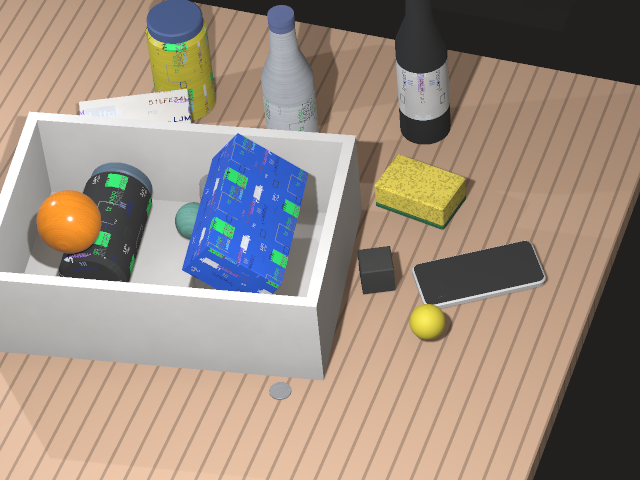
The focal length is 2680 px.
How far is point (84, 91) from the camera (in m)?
3.27
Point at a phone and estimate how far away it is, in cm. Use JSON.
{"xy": [479, 274], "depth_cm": 300.5}
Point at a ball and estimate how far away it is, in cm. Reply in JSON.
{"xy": [427, 321], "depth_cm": 292.6}
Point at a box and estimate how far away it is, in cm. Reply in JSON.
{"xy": [245, 219], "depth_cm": 291.3}
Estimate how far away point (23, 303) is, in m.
2.92
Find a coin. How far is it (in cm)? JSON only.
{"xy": [280, 390], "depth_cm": 291.6}
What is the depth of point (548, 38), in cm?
436.7
